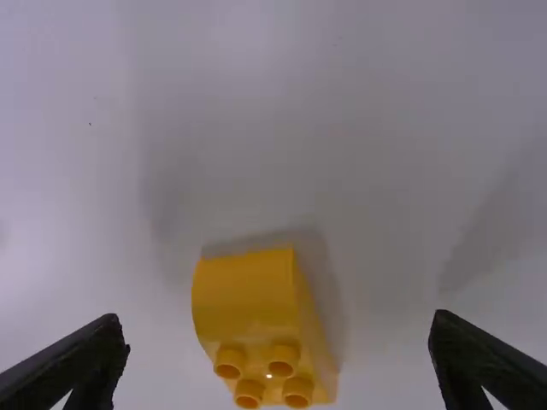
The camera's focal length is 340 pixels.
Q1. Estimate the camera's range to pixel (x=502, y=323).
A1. 10.3 centimetres

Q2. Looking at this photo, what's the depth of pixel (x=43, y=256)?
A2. 11.7 centimetres

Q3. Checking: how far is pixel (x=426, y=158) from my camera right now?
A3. 7.9 centimetres

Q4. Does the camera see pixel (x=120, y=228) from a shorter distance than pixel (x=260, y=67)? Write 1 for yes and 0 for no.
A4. 0

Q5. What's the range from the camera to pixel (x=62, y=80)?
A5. 8.2 centimetres

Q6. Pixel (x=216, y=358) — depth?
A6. 9.5 centimetres

